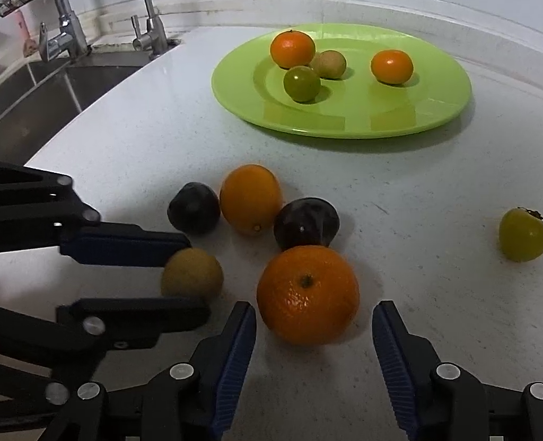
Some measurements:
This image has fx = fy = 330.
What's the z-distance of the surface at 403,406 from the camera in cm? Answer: 7.4
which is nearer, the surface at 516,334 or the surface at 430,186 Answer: surface at 516,334
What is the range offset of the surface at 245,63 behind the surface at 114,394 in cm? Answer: 20.8
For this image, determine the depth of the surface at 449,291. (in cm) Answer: 13.9
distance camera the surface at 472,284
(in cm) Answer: 13.8
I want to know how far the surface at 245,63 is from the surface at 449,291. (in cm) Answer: 25.4
